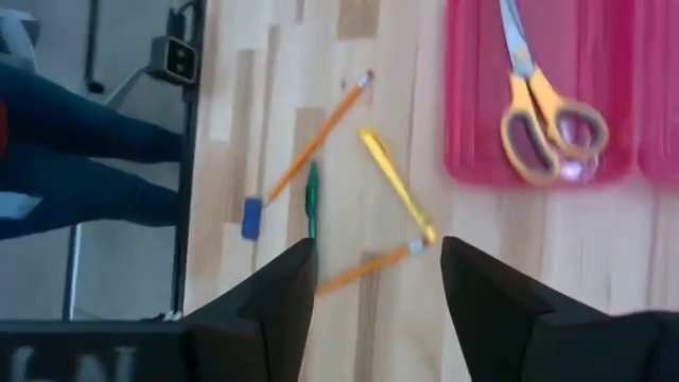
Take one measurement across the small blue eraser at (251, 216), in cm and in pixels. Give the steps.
True span ≈ 4.9 cm
Opposite edges: (248, 239), (254, 197)
Span in pixels = √((254 - 248)² + (239 - 197)²) = 42 px
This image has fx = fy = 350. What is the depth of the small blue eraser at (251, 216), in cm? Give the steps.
Depth = focal length × true span / span in pixels = 350 × 4.9 / 42 = 40.8 cm
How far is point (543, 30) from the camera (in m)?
0.308
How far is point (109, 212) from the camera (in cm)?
82.1
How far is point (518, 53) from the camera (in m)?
0.311
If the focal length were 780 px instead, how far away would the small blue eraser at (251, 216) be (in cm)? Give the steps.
Depth = focal length × true span / span in pixels = 780 × 4.9 / 42 = 91.0 cm
